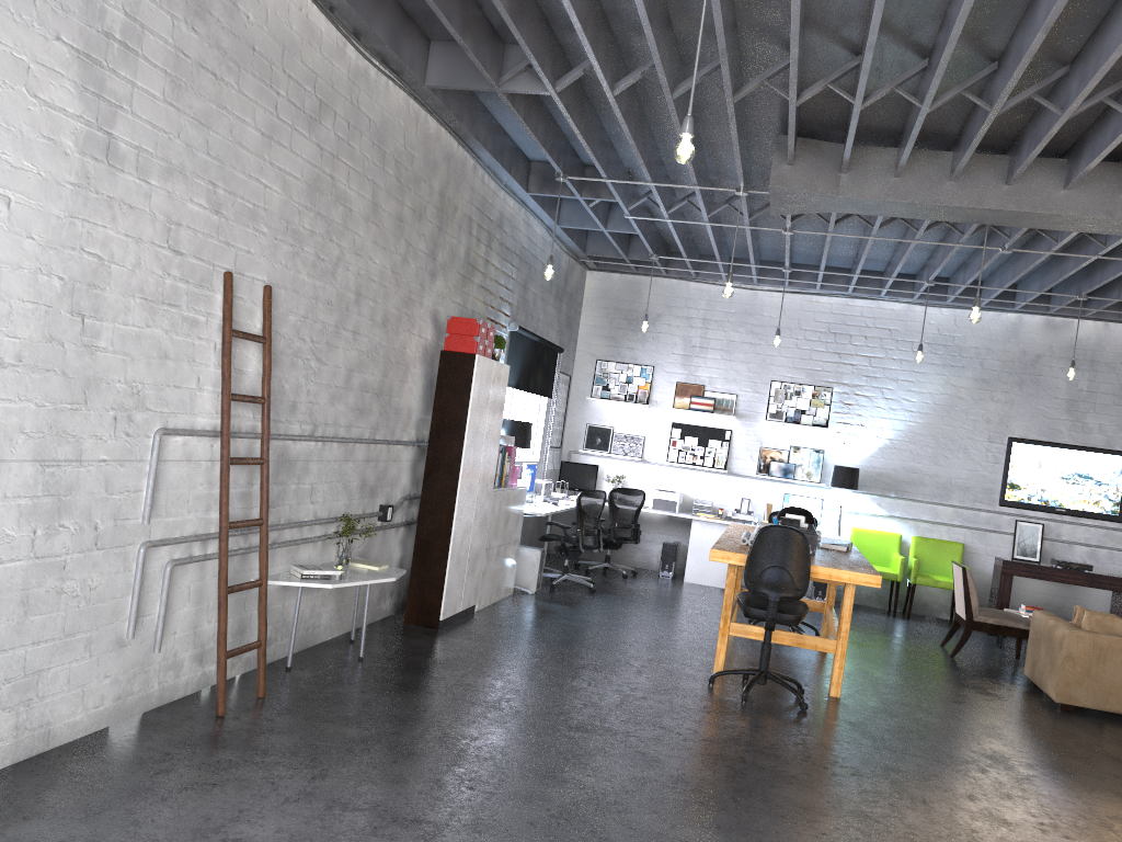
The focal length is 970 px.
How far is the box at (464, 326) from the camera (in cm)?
726.7
